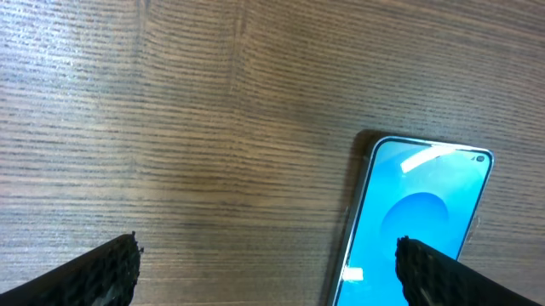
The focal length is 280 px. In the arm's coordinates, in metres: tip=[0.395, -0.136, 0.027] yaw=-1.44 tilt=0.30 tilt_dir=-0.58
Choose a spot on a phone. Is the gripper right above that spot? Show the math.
Phone: at (424, 178)
Spot straight below the gripper: (255, 206)
Error right in the image ≈ 0.084 m
Error up in the image ≈ 0.011 m
Image right, in the arm's axes = (cos(yaw), sin(yaw)) = (cos(-1.44), sin(-1.44)) = (0.130, -0.991)
Image up, in the arm's axes = (-sin(yaw), cos(yaw)) = (0.991, 0.130)
Move = error right · image right + error up · image up = 0.084 · (0.130, -0.991) + 0.011 · (0.991, 0.130) = (0.022, -0.082) m
Target = tip + move = (0.395, -0.136) + (0.022, -0.082) = (0.417, -0.218) m
Distance to move = √(0.022² + (-0.082)²) = 0.085 m
Lined up (within 0.02 m)? 0.085 ≥ 0.02, so no
